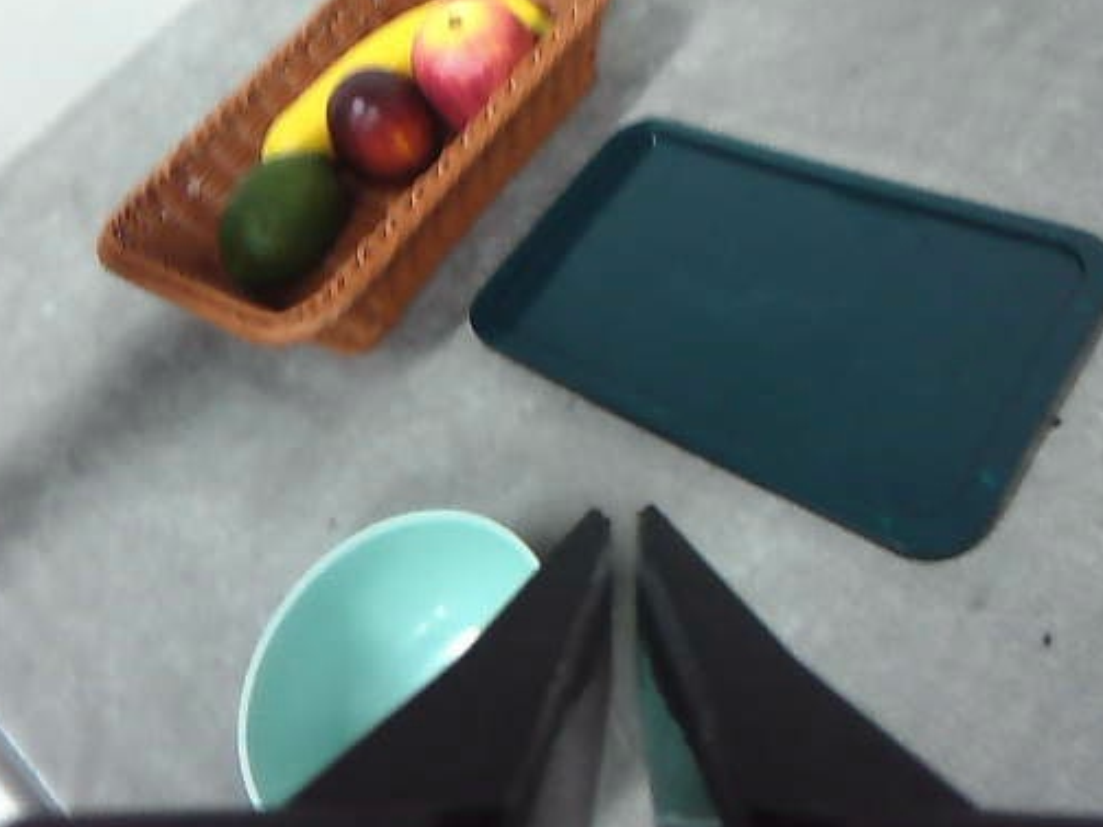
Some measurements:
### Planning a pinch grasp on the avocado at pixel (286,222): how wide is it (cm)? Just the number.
7.5

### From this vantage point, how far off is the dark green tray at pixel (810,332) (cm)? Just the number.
43.3

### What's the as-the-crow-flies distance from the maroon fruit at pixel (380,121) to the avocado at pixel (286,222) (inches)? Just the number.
2.9

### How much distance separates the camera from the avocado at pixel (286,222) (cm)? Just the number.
51.0

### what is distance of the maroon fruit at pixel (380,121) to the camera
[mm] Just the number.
532

